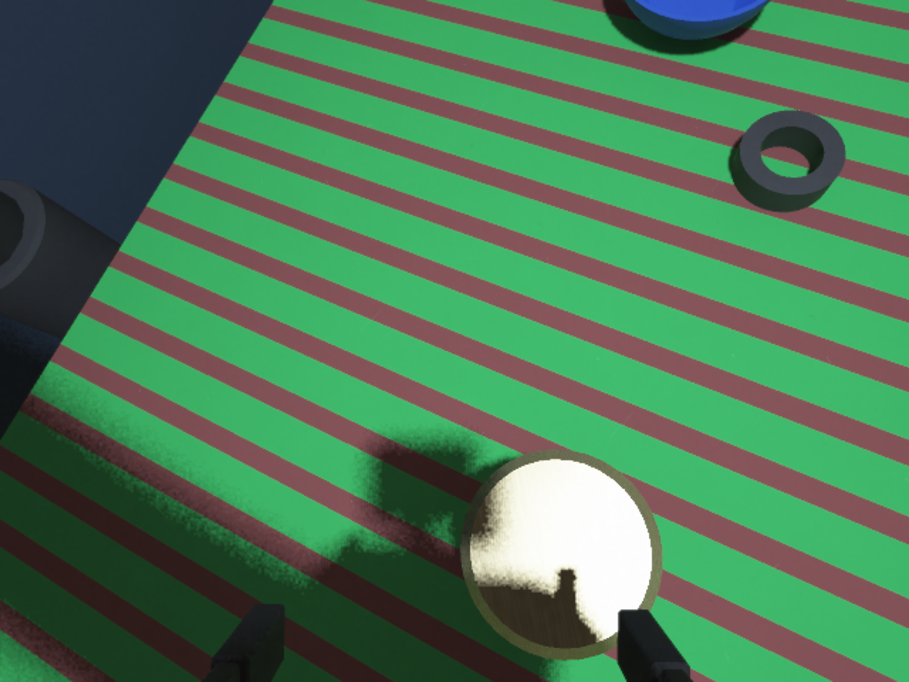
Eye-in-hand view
fingertip-nearest of the roll of tape at <794, 137>, the can at <560, 553>	can
depth to the spot at <763, 559> (cm)	29.6
planar end effector move to the spot at <195, 168> (cm)	left 17.9 and up 18.2
fingertip aim correction toward the spot at <857, 70> (cm)	right 23.8 and up 22.2
forward reach from the fingertips to the spot at <857, 70> (cm)	23.6
axial distance tip to the spot at <195, 168> (cm)	29.9
the spot at <763, 559> lateral displacement from the gripper axis (cm)	right 15.0
